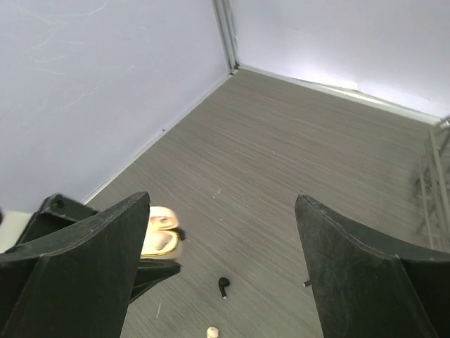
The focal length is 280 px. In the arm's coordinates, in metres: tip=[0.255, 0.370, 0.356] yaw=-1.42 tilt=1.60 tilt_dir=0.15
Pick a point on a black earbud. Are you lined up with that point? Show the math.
Black earbud: pixel (223, 282)
Where the gripper would land if lowered vertically: (277, 331)
Offset right in the image ≈ -0.077 m
Offset up in the image ≈ 0.072 m
Image right, in the arm's axes = (cos(yaw), sin(yaw)) = (cos(-1.42), sin(-1.42)) = (0.150, -0.989)
Image up, in the arm's axes = (-sin(yaw), cos(yaw)) = (0.989, 0.150)
Move = offset right × image right + offset up × image up = -0.077 × (0.150, -0.989) + 0.072 × (0.989, 0.150) = (0.060, 0.087) m
New position = tip + move = (0.255, 0.370) + (0.060, 0.087) = (0.315, 0.457) m
Length of the move = √(0.060² + 0.087²) = 0.106 m
Lined up (within 0.02 m)? 0.106 ≥ 0.02, so no
